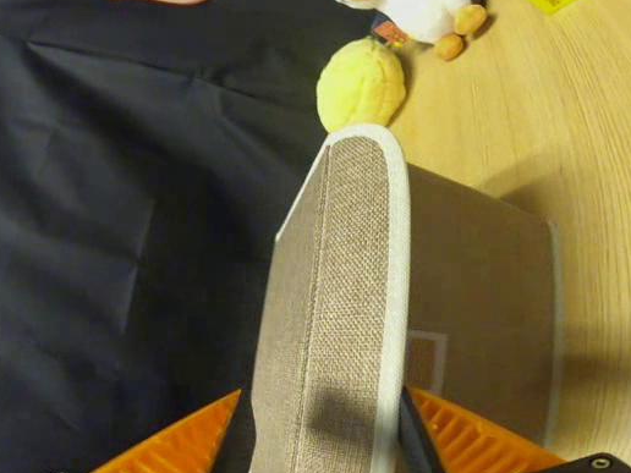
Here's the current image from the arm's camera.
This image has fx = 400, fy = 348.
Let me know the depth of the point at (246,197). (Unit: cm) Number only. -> 112
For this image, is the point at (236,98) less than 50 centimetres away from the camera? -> nope
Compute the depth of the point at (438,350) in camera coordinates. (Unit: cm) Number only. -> 19
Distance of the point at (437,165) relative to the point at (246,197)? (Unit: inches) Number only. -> 29
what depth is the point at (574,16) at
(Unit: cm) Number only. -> 29
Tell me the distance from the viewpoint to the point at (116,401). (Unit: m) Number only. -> 0.87
